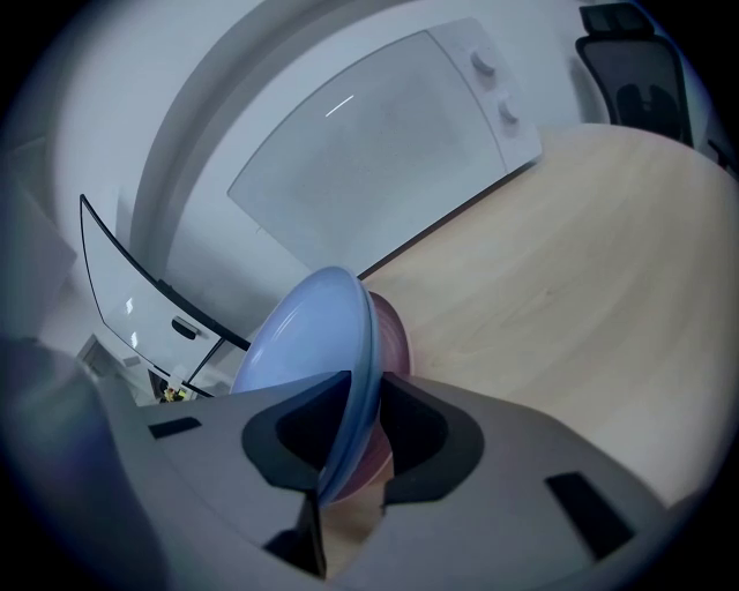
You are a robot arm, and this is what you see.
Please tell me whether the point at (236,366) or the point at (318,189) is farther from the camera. the point at (236,366)
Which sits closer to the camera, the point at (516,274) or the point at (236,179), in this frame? the point at (516,274)
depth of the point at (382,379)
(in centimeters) 9.5 cm
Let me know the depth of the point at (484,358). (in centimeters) 11.7 cm
